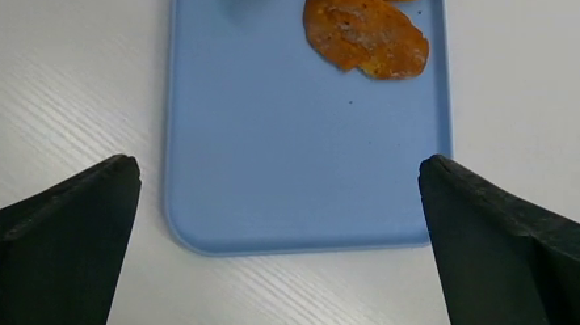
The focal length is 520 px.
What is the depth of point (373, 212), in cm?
37.5
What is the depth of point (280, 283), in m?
0.339
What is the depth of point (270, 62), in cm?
36.4
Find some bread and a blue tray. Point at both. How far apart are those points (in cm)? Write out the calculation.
Bread: pixel (354, 29), depth ≈ 36.7 cm
Blue tray: pixel (297, 153), depth ≈ 36.0 cm
Gap across the image ≈ 9.7 cm
Depth gap = 36.7 - 36.0 = 0.7 cm
Straight-line distance = sqrt(gap across the image^2 + depth gap^2) = sqrt(9.7^2 + 0.7^2) = 9.7 cm
